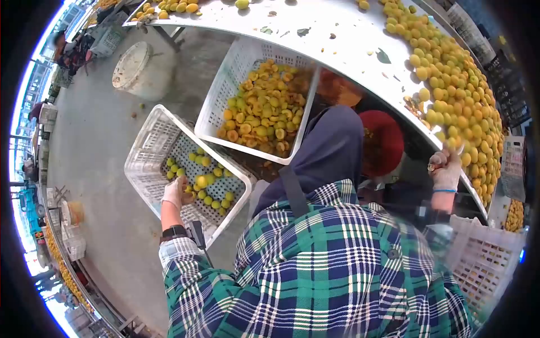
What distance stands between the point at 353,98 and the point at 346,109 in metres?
0.483

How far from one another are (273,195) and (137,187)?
2.027 ft

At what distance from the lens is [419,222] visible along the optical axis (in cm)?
26.3

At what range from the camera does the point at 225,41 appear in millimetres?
840

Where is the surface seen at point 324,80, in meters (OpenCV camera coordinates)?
(0.198, -0.330, 0.586)

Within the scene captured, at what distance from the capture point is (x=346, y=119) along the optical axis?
1.067 feet

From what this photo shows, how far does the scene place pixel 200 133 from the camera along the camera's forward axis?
56.4 cm

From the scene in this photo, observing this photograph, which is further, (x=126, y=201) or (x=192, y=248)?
(x=126, y=201)

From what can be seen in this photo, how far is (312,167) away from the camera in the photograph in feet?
1.117

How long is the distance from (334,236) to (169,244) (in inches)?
12.31

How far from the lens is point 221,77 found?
1.899 ft

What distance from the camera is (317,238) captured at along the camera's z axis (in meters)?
0.183

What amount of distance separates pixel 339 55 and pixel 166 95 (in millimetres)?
1000

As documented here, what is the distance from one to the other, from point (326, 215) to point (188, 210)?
29.49 inches

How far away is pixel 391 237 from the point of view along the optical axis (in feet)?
0.552

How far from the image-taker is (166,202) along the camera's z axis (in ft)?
1.250

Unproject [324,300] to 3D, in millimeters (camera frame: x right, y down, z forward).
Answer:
(49, 129, 124)

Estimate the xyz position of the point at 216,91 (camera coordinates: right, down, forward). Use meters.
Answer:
(-0.213, -0.279, 0.582)

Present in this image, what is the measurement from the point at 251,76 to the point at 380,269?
35.70 inches
